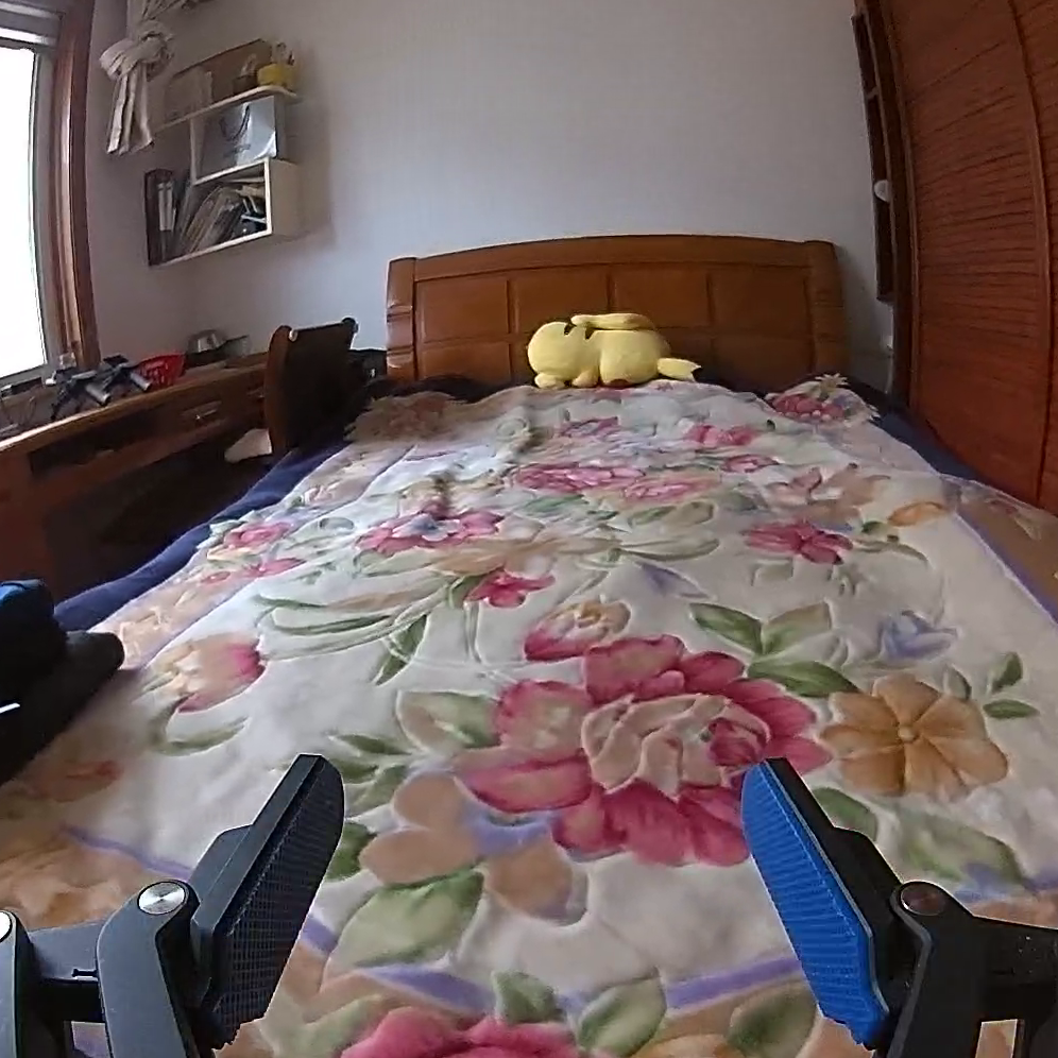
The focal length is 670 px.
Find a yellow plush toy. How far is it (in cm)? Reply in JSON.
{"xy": [597, 350], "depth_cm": 164.2}
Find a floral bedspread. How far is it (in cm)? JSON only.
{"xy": [544, 617], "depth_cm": 66.7}
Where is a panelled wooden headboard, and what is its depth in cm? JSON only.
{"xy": [745, 306], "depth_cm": 174.2}
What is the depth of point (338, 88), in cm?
166.1
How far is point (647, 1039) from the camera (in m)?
0.251
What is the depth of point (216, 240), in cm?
174.3
